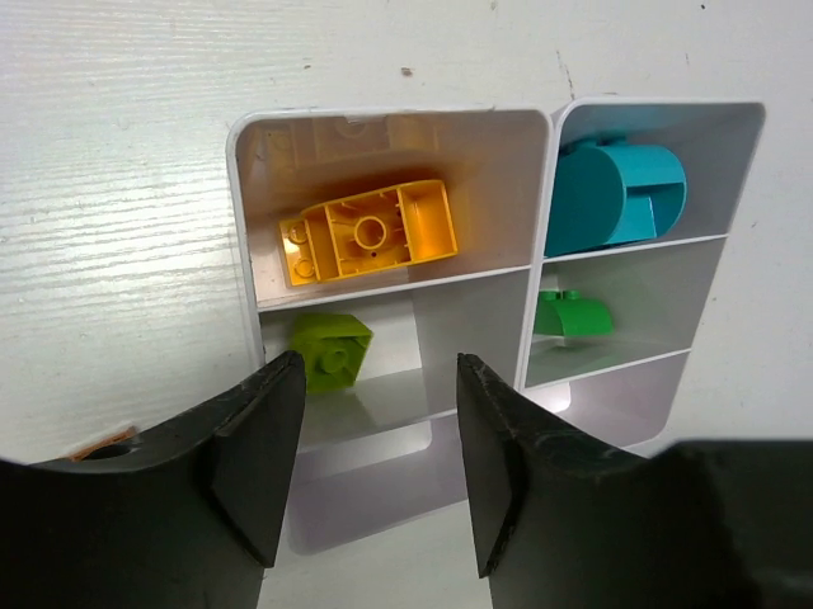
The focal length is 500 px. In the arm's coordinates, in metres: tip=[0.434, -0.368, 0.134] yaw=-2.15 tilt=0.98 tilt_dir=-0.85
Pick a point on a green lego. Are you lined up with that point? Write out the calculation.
Green lego: at (332, 341)
Going straight down, the gripper lands at: (319, 353)
Gap right in the picture ≈ 0.006 m
Gap up in the picture ≈ 0.005 m
Picture right, in the arm's axes = (cos(yaw), sin(yaw)) = (cos(-2.15), sin(-2.15)) = (-0.547, -0.837)
Picture up, in the arm's axes = (-sin(yaw), cos(yaw)) = (0.837, -0.547)
Move = gap right * picture right + gap up * picture up = 0.006 * (-0.547, -0.837) + 0.005 * (0.837, -0.547) = (0.001, -0.008) m
New position = tip + move = (0.434, -0.368) + (0.001, -0.008) = (0.435, -0.376) m
Length of the move = sqrt(0.001^2 + (-0.008)^2) = 0.008 m
Lined up (within 0.02 m)? 0.008 < 0.02, so yes
